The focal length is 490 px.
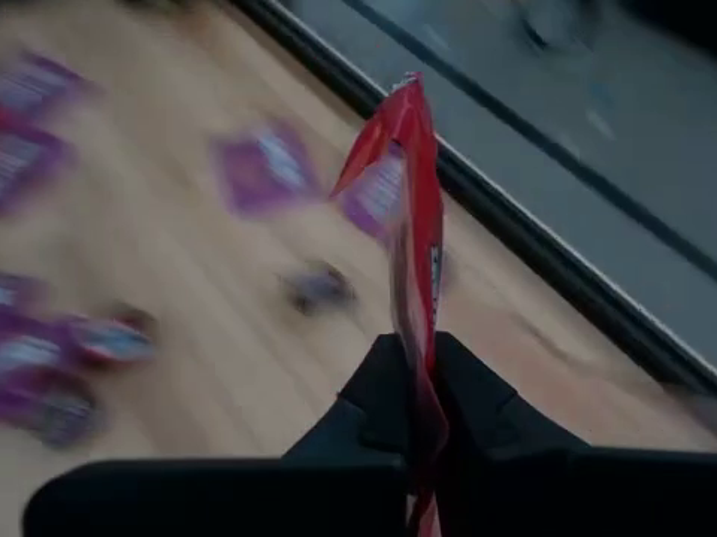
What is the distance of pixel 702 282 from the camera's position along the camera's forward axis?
4.492 ft

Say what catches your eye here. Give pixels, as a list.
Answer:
- red packet (407, 224)

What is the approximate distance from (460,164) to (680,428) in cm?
23.4

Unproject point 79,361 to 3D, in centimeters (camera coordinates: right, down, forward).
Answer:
(-17.0, 5.7, 29.4)

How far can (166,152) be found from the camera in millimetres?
403

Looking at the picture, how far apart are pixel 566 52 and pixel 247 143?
1.93 metres

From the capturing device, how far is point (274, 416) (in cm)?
29.3

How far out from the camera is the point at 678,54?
6.366ft

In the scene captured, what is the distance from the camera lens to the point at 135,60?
464 mm

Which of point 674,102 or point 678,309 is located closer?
point 678,309

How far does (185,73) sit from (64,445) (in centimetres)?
33.7

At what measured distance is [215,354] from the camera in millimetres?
313

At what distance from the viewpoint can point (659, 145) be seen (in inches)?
65.25

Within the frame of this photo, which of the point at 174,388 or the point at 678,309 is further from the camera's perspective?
the point at 678,309

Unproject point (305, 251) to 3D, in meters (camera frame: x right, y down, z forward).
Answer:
(-0.039, -0.013, 0.358)

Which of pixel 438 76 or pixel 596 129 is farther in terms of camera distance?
pixel 438 76

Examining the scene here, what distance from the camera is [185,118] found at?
0.42 metres

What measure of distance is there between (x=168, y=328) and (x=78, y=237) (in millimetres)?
107
